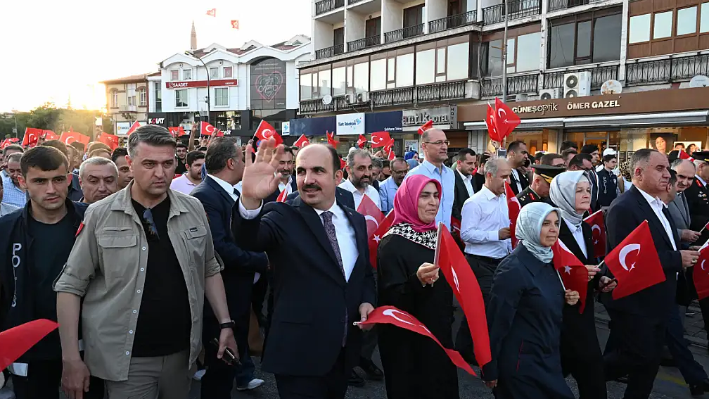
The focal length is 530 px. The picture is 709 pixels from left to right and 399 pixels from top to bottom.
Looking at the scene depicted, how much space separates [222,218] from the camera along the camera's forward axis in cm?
403

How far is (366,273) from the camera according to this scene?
10.9 ft

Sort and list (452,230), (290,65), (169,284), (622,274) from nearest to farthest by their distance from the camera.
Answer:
(169,284), (622,274), (452,230), (290,65)

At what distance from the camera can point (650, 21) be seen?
731 inches

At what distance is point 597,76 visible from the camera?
67.0ft

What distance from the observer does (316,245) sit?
2.99 meters

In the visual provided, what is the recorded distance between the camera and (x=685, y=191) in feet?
24.8

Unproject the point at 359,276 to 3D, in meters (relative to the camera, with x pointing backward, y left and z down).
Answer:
(-3.16, -0.03, 0.46)

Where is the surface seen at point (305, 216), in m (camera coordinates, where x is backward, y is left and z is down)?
(-2.99, 0.27, 0.09)

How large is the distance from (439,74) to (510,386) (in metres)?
24.4

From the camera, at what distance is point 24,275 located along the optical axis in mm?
3048

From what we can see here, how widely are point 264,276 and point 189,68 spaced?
58137 millimetres

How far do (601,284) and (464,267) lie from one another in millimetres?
1212

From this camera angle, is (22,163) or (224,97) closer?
(22,163)

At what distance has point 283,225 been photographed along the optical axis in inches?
117

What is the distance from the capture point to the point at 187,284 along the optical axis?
2.86 meters

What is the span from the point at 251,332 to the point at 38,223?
5.83 ft

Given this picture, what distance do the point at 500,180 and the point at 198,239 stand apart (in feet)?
12.2

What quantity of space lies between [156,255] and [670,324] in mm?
4216

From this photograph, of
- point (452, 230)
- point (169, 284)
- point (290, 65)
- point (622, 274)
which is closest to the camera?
point (169, 284)

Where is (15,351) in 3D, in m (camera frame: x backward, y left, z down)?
(-2.12, 1.34, 0.60)

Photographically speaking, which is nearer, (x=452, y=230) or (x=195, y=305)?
(x=195, y=305)
